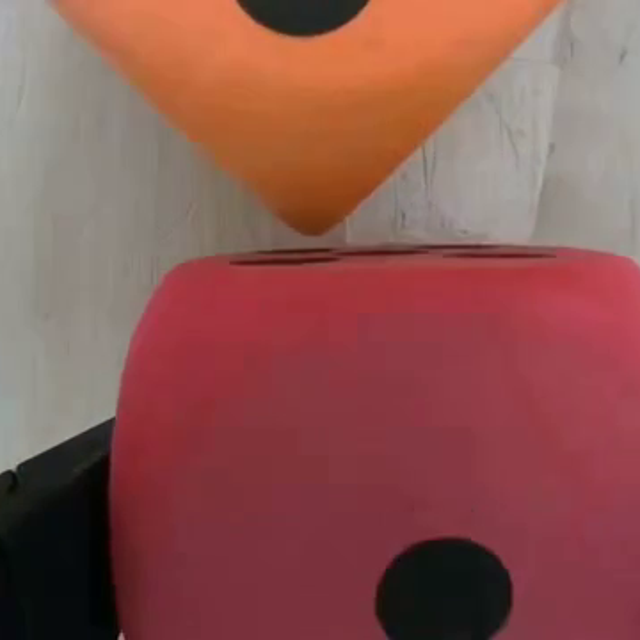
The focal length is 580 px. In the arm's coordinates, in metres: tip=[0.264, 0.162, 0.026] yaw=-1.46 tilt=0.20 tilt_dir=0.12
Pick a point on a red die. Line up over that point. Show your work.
Red die: at (411, 443)
Where the gripper would land: (388, 422)
Gap right in the picture ≈ -0.002 m
Gap up in the picture ≈ 0.011 m, after correcting for the viewing angle (in raw pixels, the point is below the landing spot)
Picture right, in the arm's axes = (cos(yaw), sin(yaw)) = (cos(-1.46), sin(-1.46)) = (0.111, -0.994)
Picture up, in the arm's axes = (-sin(yaw), cos(yaw)) = (0.994, 0.111)
Move = gap right × picture right + gap up × picture up = -0.002 × (0.111, -0.994) + 0.011 × (0.994, 0.111) = (0.011, 0.003) m
New position = tip + move = (0.264, 0.162) + (0.011, 0.003) = (0.275, 0.165) m
Distance to move = √(0.011² + 0.003²) = 0.011 m
Lined up before the move (within 0.02 m)? 0.011 < 0.02, so yes
